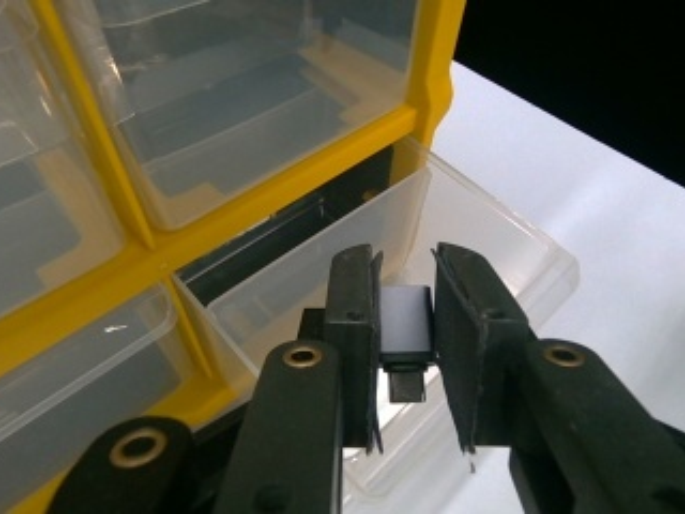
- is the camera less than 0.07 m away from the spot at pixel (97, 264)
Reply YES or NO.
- NO.
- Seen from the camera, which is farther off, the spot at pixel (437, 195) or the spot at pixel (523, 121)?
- The spot at pixel (523, 121).
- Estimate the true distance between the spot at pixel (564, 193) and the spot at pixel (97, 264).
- About 0.319 m.
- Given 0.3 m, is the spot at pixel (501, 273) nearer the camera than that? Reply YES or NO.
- YES.
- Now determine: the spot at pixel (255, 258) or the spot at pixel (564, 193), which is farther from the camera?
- The spot at pixel (564, 193).
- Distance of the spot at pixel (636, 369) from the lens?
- About 0.257 m.
